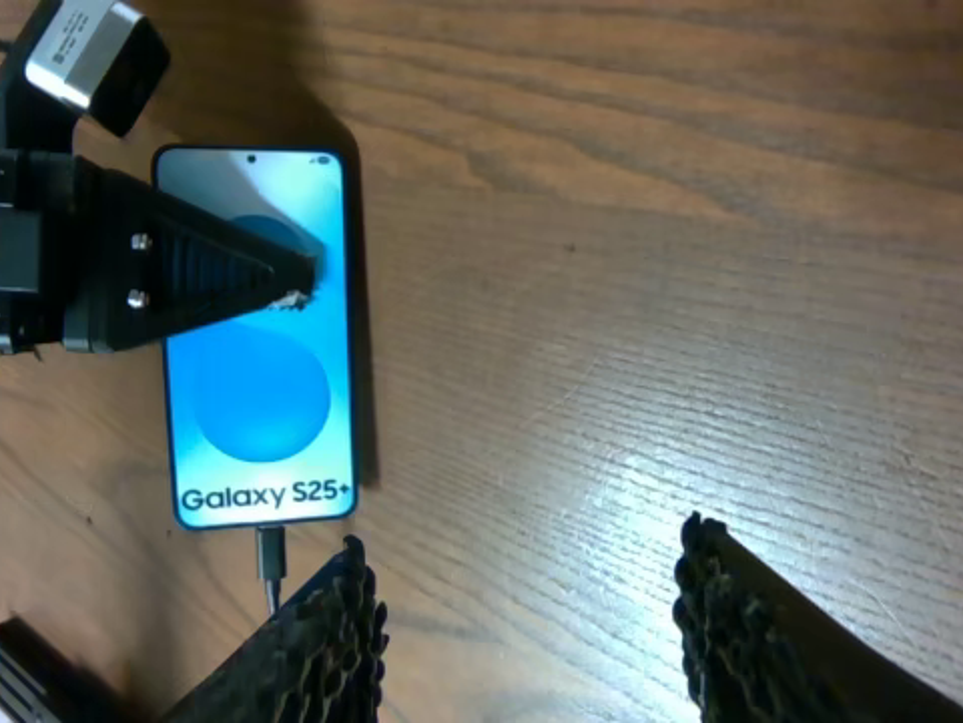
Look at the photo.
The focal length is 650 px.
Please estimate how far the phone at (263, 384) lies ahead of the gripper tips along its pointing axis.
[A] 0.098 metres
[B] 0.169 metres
[B] 0.169 metres
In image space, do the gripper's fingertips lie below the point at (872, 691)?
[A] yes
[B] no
[B] no
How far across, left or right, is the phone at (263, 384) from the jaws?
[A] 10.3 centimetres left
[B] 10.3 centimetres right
[A] 10.3 centimetres left
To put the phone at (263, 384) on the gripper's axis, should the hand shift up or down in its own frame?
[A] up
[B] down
[B] down
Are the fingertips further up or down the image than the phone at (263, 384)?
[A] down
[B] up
[A] down
